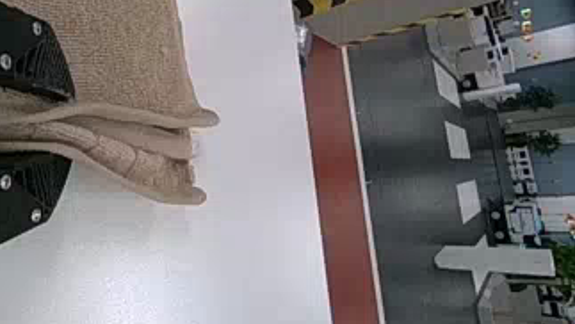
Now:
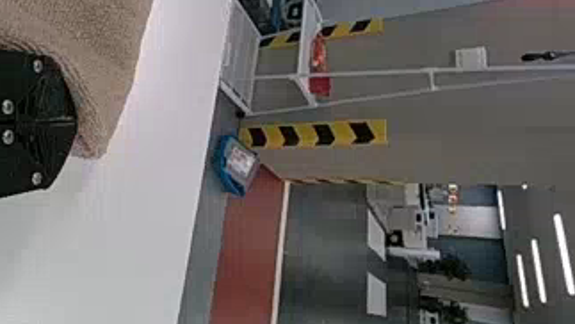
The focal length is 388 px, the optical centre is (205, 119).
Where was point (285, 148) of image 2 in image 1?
[334, 9]
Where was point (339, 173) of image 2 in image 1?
[396, 20]
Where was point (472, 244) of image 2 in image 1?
[556, 68]
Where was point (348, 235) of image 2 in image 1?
[416, 90]
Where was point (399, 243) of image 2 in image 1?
[473, 86]
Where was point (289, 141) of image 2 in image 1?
[336, 0]
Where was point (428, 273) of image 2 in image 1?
[509, 111]
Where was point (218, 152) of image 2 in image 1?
hidden
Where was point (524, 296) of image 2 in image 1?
out of view
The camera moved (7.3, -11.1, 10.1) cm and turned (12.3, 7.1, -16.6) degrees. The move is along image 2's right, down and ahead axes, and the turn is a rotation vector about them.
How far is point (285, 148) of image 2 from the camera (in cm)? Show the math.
Same point in image 1: (334, 9)
Lens distortion: small
Corrected for the turn = (334, 9) rotated by (-12.3, -7.1, 16.6) degrees = (293, 128)
Parallax in y = 128 - 148 = -20 px
Pixels from centre = 128 - 119 = 9 px
Depth = (focal length · move down - pixels from centre · move ahead) / parallax = (388 · (-11.1) - 9 · 10.1) / (-20) = (-4306.8 - 90.9) / (-20) = -4397.7 / (-20) = 219.9 cm
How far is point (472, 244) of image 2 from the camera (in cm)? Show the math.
Same point in image 1: (556, 68)
Lens distortion: small
Corrected for the turn = (556, 68) rotated by (-12.3, -7.1, 16.6) degrees = (472, 240)
Parallax in y = 240 - 244 = -4 px, too small to triangulate
Depth by eye ≈ 1095.3 cm
